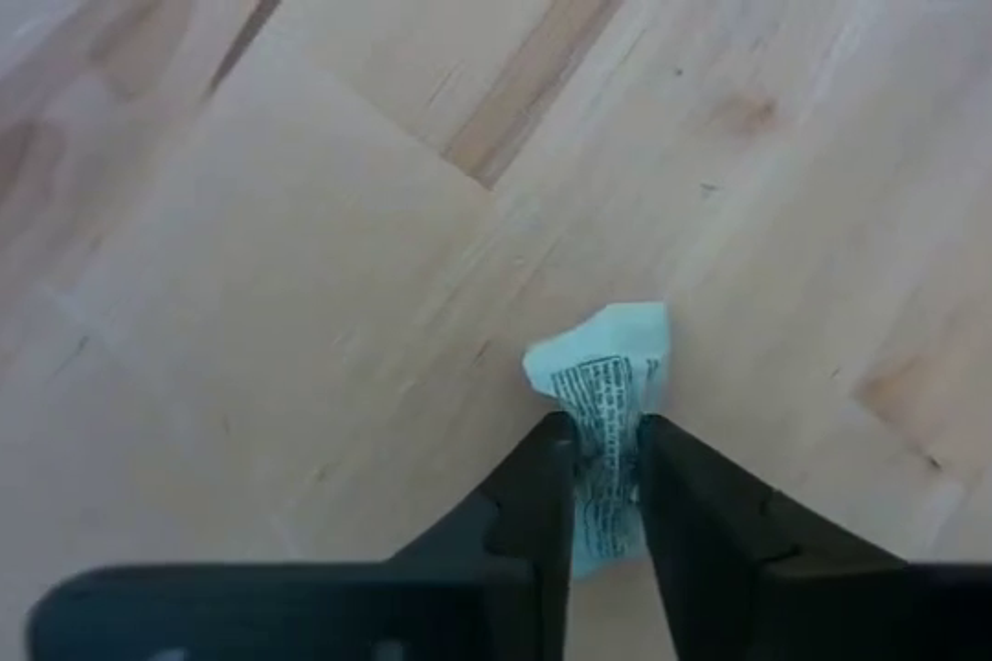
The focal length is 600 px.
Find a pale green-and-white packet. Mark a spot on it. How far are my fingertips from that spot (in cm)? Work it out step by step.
Where the fingertips would meet: at (607, 439), depth ≈ 11.0 cm
Pale green-and-white packet: at (599, 379), depth ≈ 10.7 cm
Forward = object depth − fingertip depth = 10.7 − 11.0 = -0.3 cm
Right of the fingertips ≈ -0.2 cm
Down from the fingertips ≈ -1.1 cm
Distance = √(forward² + right² + down²) = √((-0.3)² + (-0.2)² + (-1.1)²) = 1.2 cm
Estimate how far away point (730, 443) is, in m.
0.122
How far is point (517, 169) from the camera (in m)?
0.105
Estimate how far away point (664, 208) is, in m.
0.113
